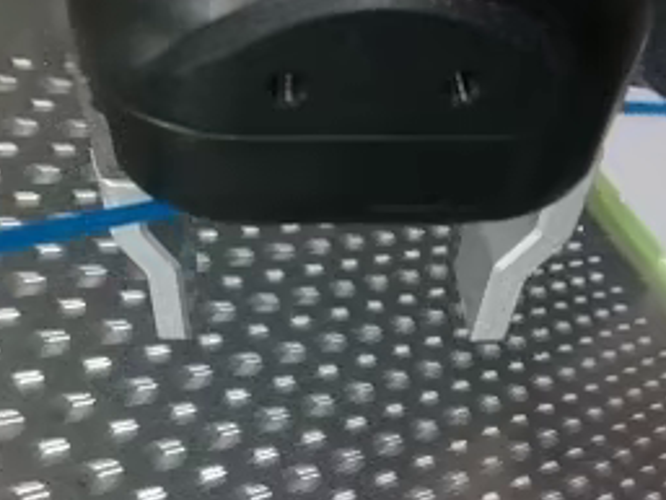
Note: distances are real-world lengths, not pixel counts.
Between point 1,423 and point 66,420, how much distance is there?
0.65 inches

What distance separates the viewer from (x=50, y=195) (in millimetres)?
242

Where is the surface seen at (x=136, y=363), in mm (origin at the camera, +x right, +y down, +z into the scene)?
(-57, 33, 222)

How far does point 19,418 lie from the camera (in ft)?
0.63

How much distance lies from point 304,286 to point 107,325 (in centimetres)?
8.4

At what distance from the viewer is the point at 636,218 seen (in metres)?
0.50

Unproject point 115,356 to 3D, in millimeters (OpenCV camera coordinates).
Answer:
(-62, 30, 220)

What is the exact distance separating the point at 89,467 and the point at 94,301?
0.05m

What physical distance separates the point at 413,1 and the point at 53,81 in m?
0.23

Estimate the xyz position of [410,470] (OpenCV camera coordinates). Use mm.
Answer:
(26, 73, 260)

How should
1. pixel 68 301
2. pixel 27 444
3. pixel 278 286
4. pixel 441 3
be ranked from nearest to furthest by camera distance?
pixel 441 3
pixel 27 444
pixel 68 301
pixel 278 286

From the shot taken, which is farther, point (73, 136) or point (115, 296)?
point (73, 136)

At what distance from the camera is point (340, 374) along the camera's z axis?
0.880 ft

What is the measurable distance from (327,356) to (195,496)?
0.08 metres

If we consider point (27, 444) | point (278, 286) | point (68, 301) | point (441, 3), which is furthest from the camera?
point (278, 286)

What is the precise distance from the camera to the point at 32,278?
0.22 meters

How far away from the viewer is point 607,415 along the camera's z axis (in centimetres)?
34.7

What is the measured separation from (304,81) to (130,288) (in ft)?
0.57

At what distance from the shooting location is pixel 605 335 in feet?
1.27

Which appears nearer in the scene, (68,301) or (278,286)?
(68,301)

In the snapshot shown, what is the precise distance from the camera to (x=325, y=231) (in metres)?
0.31

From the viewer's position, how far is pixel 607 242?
455mm

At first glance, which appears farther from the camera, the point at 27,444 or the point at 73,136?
the point at 73,136
